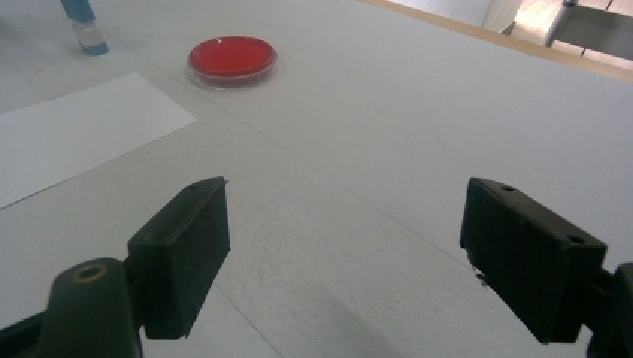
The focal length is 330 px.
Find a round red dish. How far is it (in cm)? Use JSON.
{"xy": [232, 60], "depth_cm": 28.9}
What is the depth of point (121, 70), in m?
0.293
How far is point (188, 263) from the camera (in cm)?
7.0
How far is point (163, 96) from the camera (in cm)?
26.5
